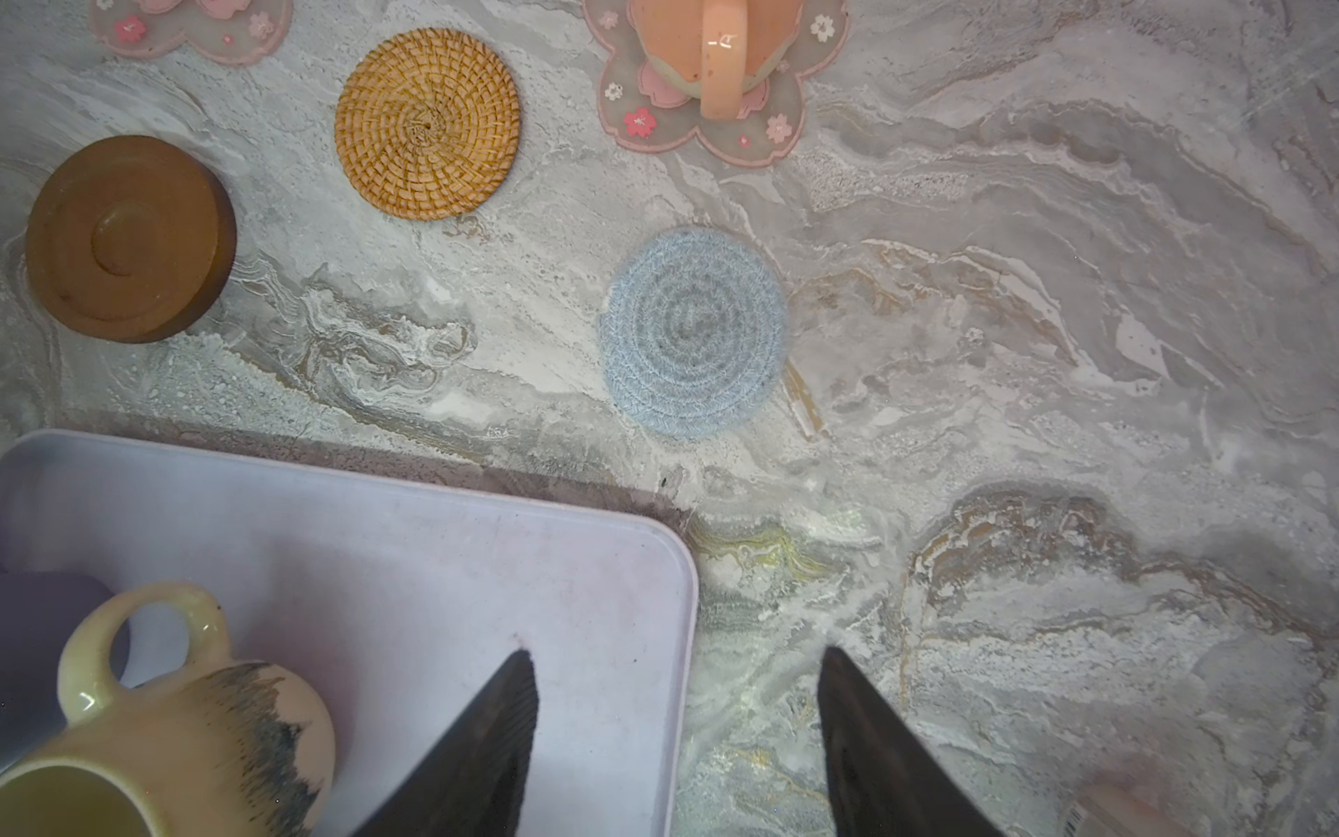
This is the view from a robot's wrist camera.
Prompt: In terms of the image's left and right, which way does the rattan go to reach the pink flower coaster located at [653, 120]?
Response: right

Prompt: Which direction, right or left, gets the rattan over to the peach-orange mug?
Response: right

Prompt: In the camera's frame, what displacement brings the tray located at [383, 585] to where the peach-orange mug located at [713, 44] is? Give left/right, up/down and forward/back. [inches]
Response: right by 6.7, then up by 8.7, then back by 2.6

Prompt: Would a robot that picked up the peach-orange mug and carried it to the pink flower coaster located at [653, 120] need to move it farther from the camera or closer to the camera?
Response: farther

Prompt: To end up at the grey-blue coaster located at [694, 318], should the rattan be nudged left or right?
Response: right

